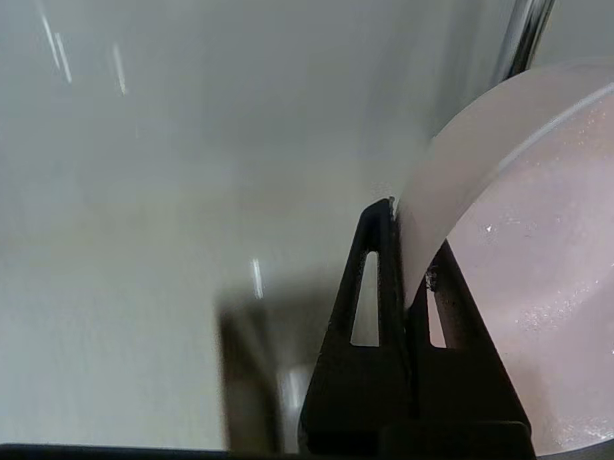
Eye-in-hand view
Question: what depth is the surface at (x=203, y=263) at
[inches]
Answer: 16.4 inches

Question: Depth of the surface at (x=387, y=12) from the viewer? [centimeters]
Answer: 35.9 centimeters

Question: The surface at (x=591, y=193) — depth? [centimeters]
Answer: 14.4 centimeters

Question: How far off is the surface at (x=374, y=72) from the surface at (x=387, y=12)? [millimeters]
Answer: 54 millimeters

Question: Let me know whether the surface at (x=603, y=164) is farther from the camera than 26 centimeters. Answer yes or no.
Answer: no

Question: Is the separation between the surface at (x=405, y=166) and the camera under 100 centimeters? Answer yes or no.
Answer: yes

